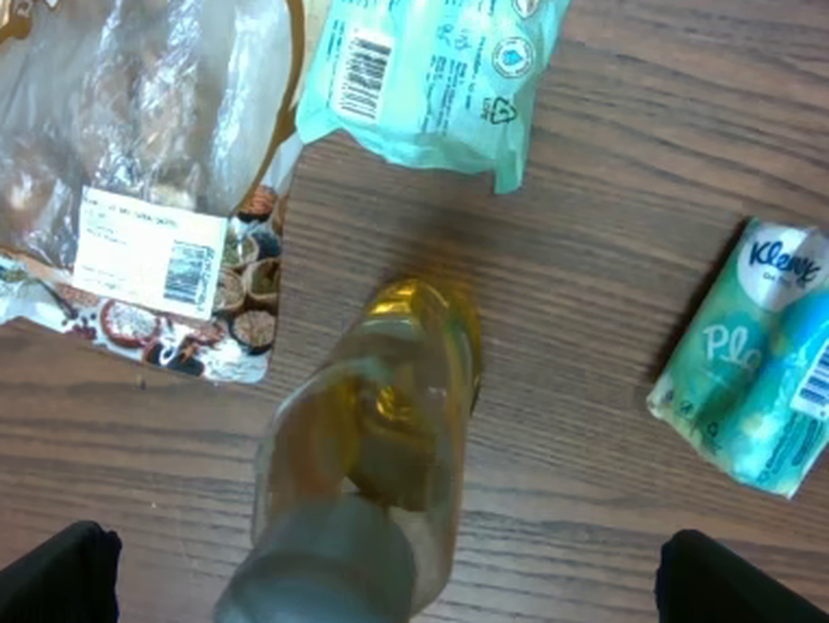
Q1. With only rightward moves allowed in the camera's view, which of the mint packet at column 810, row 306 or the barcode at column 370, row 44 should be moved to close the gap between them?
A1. the barcode

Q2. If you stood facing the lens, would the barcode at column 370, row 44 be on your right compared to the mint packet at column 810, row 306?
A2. yes

